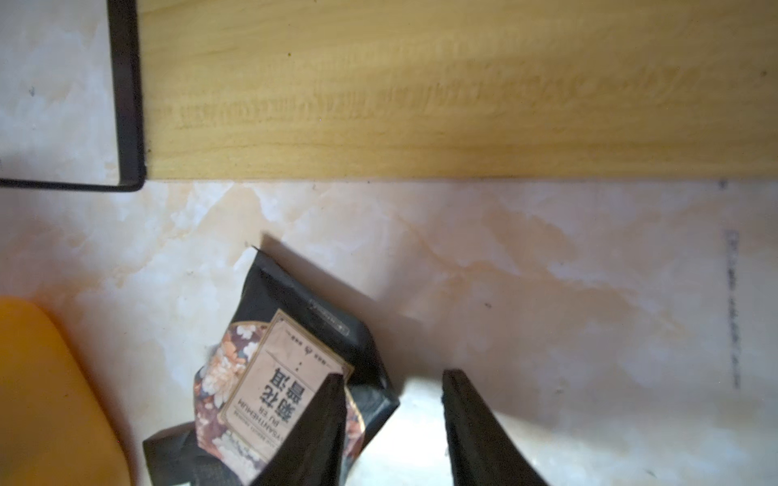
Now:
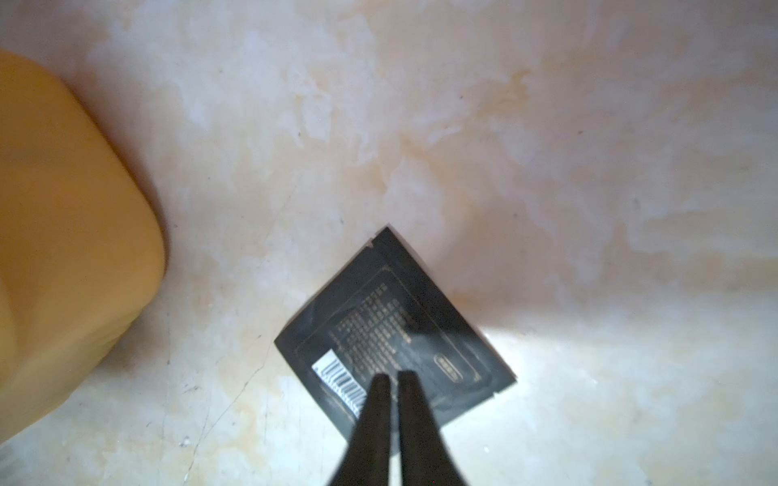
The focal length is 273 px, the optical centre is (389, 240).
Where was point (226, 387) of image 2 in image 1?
out of view
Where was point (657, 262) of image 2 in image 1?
out of view
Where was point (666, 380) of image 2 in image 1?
out of view
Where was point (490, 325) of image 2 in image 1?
out of view
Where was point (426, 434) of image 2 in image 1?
on the gripper
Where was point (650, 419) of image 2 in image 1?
out of view
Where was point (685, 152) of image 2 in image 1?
out of view
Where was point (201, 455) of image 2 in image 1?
out of view
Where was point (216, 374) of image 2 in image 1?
out of view
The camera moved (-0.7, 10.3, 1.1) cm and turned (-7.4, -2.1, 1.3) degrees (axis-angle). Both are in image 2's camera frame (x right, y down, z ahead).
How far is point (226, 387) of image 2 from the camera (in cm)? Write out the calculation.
Match in image 1: out of view, so can't triangulate
Depth by eye ~ 16.8 cm
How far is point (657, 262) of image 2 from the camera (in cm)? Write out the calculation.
Match in image 1: out of view, so can't triangulate
Depth by eye ~ 9.2 cm
